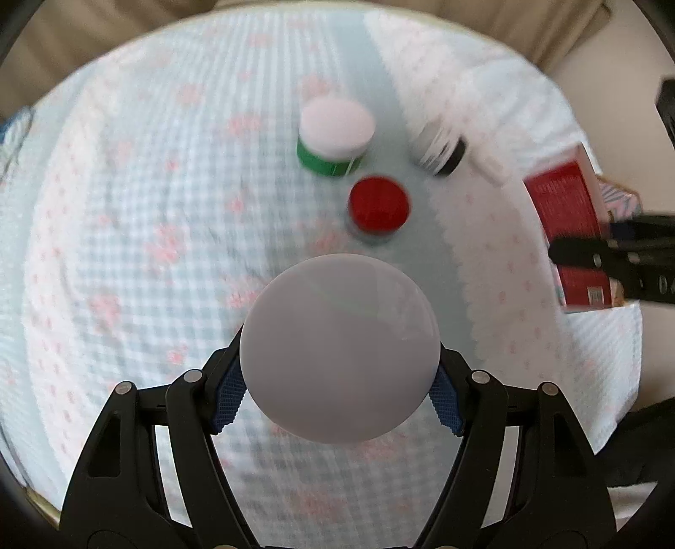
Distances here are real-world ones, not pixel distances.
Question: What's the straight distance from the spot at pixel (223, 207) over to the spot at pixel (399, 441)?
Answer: Approximately 278mm

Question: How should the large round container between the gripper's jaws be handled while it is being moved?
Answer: Grip it evenly and keep it level.

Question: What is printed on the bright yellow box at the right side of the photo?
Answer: The box at the right side is red rather than yellow, and it bears a barcode near its lower edge.

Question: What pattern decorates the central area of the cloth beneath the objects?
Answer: The central area of the cloth has a light blue and white check with scattered pink floral motifs.

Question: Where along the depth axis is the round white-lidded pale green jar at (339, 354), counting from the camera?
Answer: Approximately 74mm

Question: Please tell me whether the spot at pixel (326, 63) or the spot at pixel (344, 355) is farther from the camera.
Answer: The spot at pixel (326, 63)

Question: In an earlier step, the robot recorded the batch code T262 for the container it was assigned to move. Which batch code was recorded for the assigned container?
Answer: Batch code T262.

